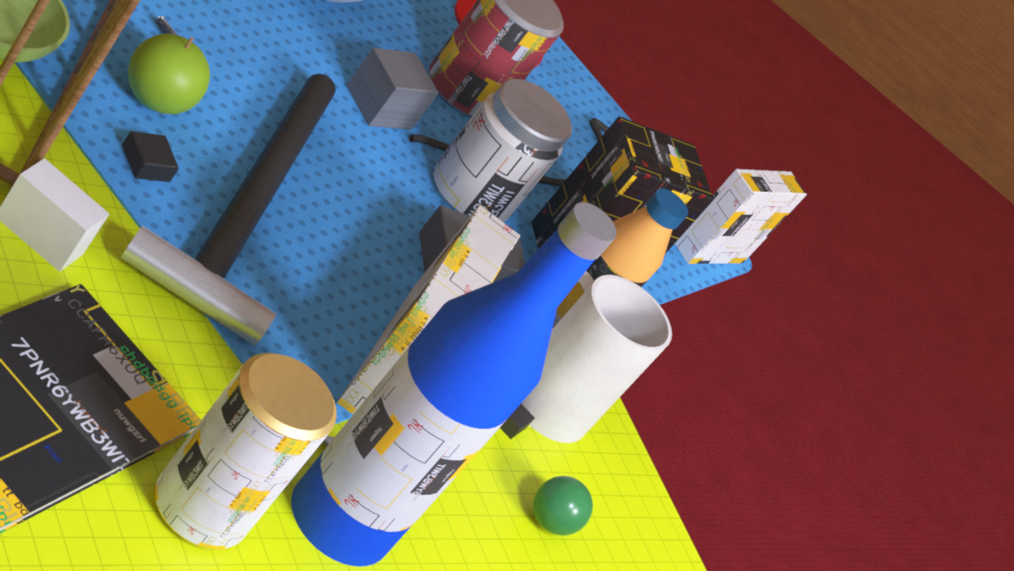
How far away from the viewer does the mug at (596, 356) sit? Give it in m. Number only. Answer: 1.50
Compute the depth of pixel (635, 348) in camera coordinates. Give it in m. Number only. Answer: 1.49
How far does the block at (150, 156) sit from the mug at (596, 356)? Give it in m. Number only. Answer: 0.35
Under 1.1 m from the camera, the ball at (563, 505)? Yes or no? Answer: No
the camera and the block at (150, 156) more than 0.69 m apart? Yes or no? Answer: Yes
